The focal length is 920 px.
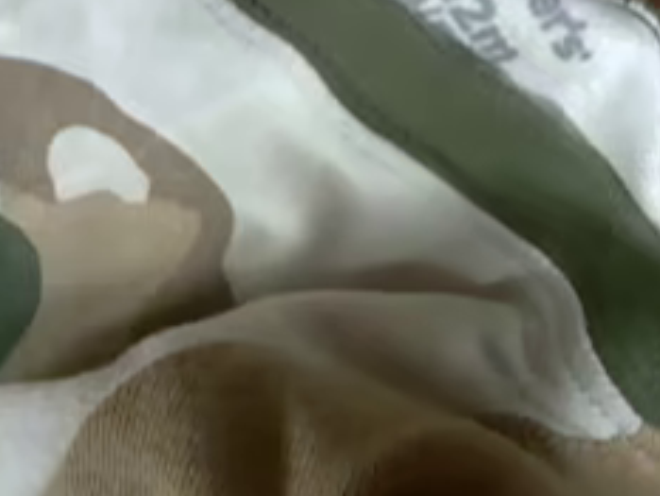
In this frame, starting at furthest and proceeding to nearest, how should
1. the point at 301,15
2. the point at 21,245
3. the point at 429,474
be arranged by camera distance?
the point at 21,245, the point at 301,15, the point at 429,474

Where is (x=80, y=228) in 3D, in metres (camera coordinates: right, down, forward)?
(-0.040, -0.003, 0.147)

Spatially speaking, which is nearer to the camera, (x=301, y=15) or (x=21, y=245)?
(x=301, y=15)

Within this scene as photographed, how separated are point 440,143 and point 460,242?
1.3cm

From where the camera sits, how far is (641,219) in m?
0.105

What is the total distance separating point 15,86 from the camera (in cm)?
14.3

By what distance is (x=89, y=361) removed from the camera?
0.510ft

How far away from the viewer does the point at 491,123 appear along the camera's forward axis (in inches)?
4.28

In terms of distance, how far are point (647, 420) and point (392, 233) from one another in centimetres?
3.9

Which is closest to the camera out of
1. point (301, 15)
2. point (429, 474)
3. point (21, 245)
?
point (429, 474)

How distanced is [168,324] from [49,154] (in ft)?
0.106

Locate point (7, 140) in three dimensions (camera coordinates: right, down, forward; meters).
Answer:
(-0.052, -0.017, 0.147)

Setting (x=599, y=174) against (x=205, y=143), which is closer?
(x=599, y=174)

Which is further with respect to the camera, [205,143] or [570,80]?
[205,143]

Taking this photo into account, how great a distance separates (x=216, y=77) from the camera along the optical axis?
125 mm

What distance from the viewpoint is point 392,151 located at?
11.5 cm

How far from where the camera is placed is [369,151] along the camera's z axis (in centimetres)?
11.7

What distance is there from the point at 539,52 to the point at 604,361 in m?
0.037

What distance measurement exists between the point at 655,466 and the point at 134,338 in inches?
3.25

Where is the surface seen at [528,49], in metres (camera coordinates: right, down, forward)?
(0.022, -0.022, 0.105)

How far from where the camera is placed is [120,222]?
14.3 cm

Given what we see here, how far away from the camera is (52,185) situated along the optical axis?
0.479 ft

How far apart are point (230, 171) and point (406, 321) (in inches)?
1.30
